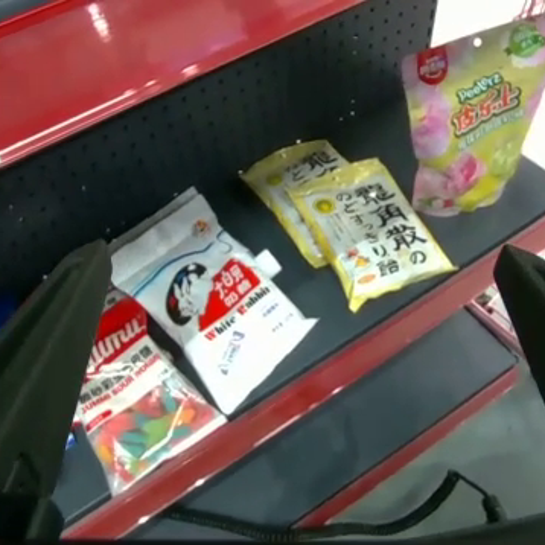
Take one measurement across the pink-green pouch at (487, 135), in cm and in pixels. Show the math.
Physical size ~ 20.0 cm
Edge pixels: (478, 33), (494, 202)
Apparent size = sqrt((494 - 478)**2 + (202 - 33)**2) = 170 px
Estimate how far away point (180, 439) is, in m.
0.49
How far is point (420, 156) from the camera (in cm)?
56.0
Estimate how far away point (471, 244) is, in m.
0.60
